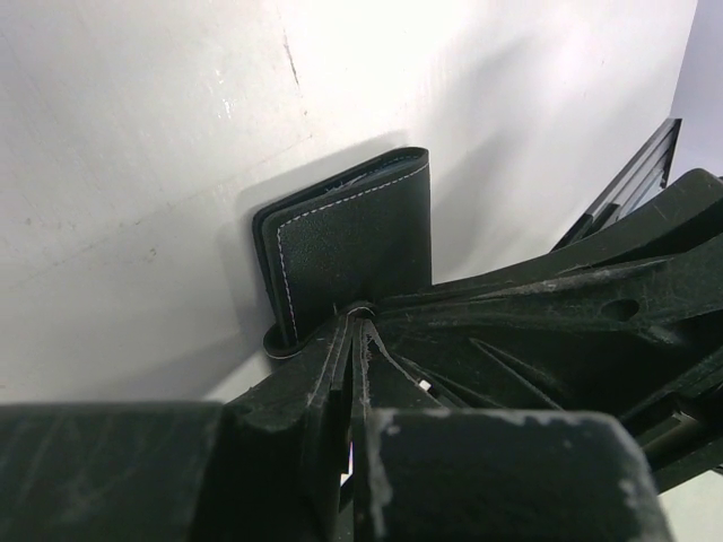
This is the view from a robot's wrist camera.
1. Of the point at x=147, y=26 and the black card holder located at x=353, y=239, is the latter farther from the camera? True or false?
True.
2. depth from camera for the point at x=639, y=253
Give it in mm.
138mm.
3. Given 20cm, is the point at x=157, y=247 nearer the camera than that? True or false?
True.
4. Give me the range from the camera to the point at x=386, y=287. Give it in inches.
6.6in.
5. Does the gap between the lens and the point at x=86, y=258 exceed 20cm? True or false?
False.
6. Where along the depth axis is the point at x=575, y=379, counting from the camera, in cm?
15.0cm.
